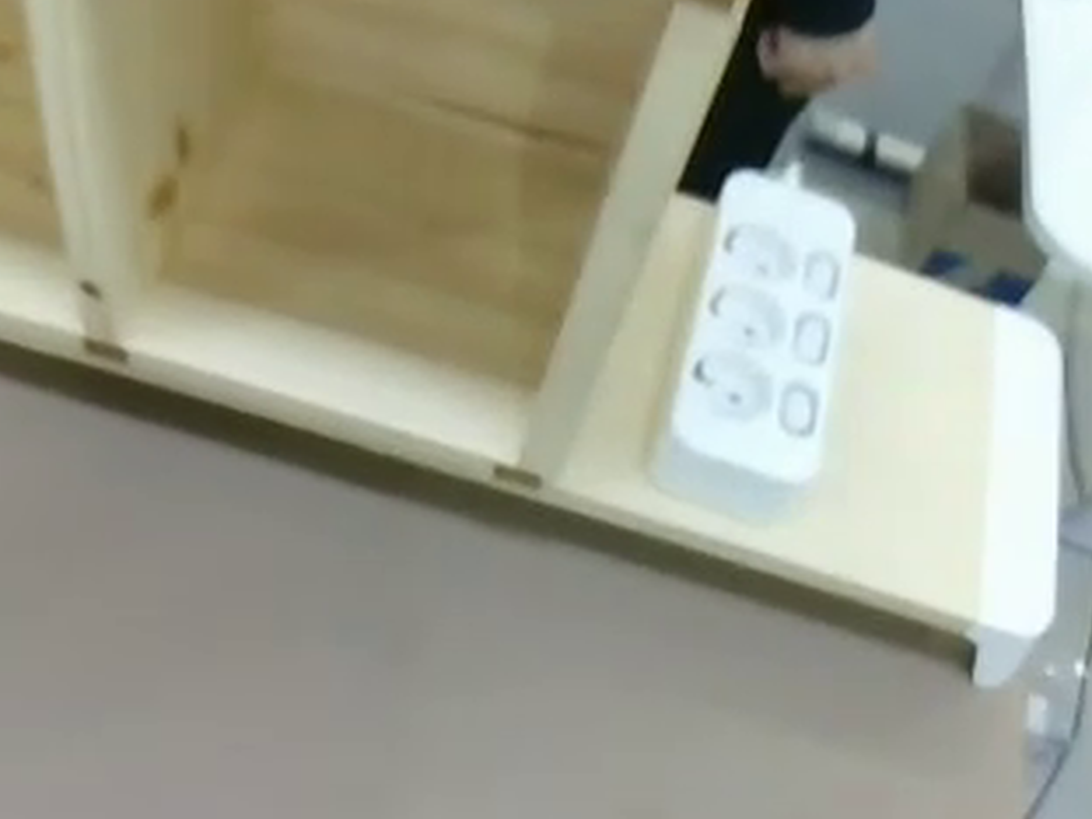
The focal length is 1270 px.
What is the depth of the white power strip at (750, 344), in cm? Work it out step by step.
Actual span ~ 6.8 cm
Edge pixels: (690, 330), (833, 365)
Span in pixels = sqrt((833 - 690)**2 + (365 - 330)**2) = 147 px
Depth = focal length * actual span / span in pixels = 1270 * 6.8 / 147 = 58.7 cm
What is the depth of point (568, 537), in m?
0.60
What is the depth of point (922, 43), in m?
2.19
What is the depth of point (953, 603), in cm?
57.2
